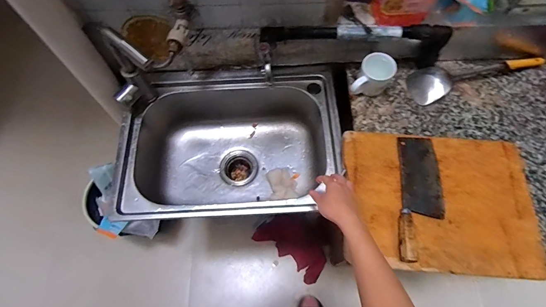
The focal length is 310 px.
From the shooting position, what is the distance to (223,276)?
1303 mm

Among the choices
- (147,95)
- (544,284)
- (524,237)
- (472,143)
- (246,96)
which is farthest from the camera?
(544,284)

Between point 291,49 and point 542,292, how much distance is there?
149.4 cm

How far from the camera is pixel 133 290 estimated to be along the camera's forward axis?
4.347 feet

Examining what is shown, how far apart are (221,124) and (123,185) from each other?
1.106 feet

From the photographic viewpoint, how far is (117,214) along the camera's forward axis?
0.687 m

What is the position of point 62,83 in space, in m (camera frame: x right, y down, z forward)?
(-1.056, -0.350, 1.577)

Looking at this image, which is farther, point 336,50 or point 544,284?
point 544,284

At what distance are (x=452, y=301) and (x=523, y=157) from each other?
87.2cm

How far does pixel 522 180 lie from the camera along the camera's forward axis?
0.673 meters

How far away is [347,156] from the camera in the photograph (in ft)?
2.247

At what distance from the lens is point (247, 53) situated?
0.787m

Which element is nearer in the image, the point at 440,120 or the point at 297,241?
the point at 440,120

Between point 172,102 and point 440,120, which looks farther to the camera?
point 172,102

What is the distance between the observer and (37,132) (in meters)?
1.615

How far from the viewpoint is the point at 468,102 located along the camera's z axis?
30.34 inches

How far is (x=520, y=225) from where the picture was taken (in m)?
0.634

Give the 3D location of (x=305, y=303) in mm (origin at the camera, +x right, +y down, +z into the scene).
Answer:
(129, 599, 1258)

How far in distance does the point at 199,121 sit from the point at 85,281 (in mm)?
983

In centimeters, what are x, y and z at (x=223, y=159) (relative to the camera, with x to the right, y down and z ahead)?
(-14.6, 1.7, 92.4)

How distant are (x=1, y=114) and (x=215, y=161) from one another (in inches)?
53.39

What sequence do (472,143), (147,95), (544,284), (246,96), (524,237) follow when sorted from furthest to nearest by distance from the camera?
(544,284) → (246,96) → (147,95) → (472,143) → (524,237)

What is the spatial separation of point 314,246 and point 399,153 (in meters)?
0.749
